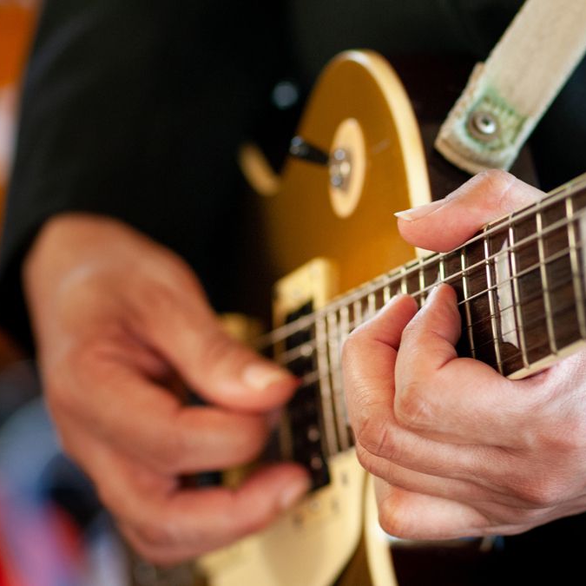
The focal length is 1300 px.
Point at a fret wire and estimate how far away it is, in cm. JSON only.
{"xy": [576, 269], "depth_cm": 44.6}
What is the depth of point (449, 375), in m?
0.46
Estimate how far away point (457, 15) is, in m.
0.60
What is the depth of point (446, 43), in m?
0.62
